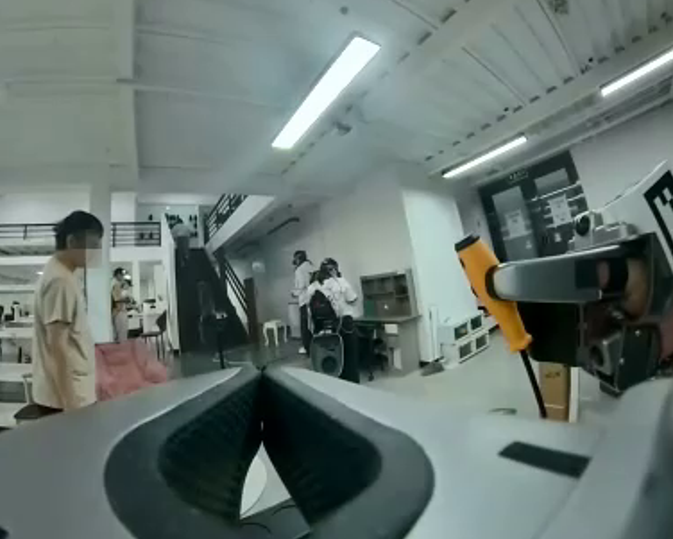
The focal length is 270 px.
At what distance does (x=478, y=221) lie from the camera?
5.153 m

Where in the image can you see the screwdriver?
(482, 290)

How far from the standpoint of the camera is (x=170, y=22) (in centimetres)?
100.9

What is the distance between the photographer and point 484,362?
3.454 metres

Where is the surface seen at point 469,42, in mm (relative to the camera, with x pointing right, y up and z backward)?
(1201, 1740, -1743)

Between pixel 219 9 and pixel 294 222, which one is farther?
pixel 294 222

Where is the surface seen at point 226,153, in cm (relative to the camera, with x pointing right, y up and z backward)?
(-121.4, 133.5, -271.5)

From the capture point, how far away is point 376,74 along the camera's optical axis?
6.559 feet

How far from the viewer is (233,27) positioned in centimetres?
121.9

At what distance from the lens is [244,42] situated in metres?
1.357

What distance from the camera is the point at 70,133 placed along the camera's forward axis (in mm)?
1515

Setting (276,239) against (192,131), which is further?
(276,239)

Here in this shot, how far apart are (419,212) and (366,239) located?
0.894 m

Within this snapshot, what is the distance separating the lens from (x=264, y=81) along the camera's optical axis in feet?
5.857

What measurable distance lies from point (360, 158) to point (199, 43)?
8.672 ft

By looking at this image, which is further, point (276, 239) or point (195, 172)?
point (276, 239)

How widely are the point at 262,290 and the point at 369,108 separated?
4499 millimetres

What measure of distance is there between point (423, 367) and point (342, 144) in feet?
9.870
